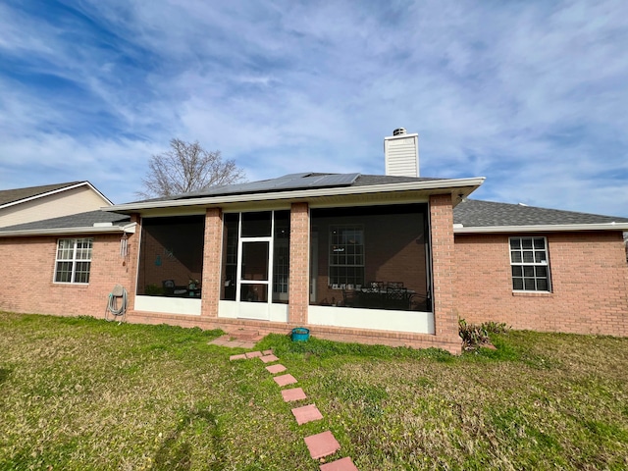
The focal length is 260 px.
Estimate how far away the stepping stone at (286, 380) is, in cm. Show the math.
Edge pixels: (273, 377), (297, 381)
Physical size ≈ 39.4 cm
Size in pixels = √((297 - 273)² + (381 - 377)²) = 24 px
Distance = focal length × physical size / size in pixels = 260 × 39.4 / 24 = 426.8 cm
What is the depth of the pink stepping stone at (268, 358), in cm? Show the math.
Edge pixels: (261, 361), (277, 357)
Physical size ≈ 32.8 cm
Size in pixels = √((277 - 261)² + (361 - 357)²) = 16 px
Distance = focal length × physical size / size in pixels = 260 × 32.8 / 16 = 533.0 cm
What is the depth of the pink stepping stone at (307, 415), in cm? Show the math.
Edge pixels: (295, 417), (319, 410)
Physical size ≈ 32.0 cm
Size in pixels = √((319 - 295)² + (417 - 410)²) = 25 px
Distance = focal length × physical size / size in pixels = 260 × 32.0 / 25 = 332.8 cm
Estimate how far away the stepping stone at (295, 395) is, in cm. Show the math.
Edge pixels: (282, 396), (304, 393)
Physical size ≈ 33.2 cm
Size in pixels = √((304 - 282)² + (396 - 393)²) = 22 px
Distance = focal length × physical size / size in pixels = 260 × 33.2 / 22 = 392.4 cm
